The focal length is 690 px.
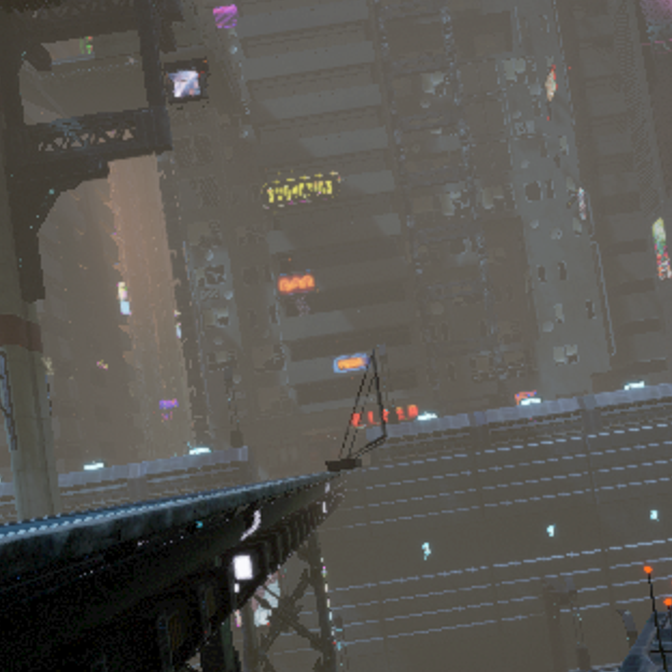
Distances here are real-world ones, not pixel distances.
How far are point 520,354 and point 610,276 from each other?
29.5ft

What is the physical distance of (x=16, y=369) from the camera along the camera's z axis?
24867 millimetres

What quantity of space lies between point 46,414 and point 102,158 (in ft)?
31.6

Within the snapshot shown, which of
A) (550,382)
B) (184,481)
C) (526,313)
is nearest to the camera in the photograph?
(184,481)

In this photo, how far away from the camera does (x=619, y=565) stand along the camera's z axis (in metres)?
33.9

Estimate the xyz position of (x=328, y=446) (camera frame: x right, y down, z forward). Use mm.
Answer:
(-454, 8152, 48697)

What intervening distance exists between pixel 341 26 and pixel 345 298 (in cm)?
1875

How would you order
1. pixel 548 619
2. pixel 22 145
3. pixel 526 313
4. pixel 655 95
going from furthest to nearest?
pixel 655 95, pixel 526 313, pixel 548 619, pixel 22 145

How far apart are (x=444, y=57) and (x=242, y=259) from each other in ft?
65.5

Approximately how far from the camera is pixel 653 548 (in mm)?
33876

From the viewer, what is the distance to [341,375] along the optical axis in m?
46.4

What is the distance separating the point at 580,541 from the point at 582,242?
78.1ft

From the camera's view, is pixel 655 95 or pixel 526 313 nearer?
pixel 526 313

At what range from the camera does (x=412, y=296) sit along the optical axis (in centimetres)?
5012

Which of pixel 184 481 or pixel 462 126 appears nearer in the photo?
pixel 184 481

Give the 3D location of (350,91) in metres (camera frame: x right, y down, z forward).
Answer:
(1.14, -16.15, 49.95)

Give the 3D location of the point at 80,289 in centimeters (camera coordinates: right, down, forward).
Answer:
(-2036, -324, 5801)

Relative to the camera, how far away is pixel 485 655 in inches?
1324

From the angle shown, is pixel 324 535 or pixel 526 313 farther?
pixel 526 313

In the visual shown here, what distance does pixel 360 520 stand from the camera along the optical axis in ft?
115

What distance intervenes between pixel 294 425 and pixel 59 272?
21.6 m

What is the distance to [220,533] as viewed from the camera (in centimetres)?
774

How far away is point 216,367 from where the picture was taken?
4874 centimetres
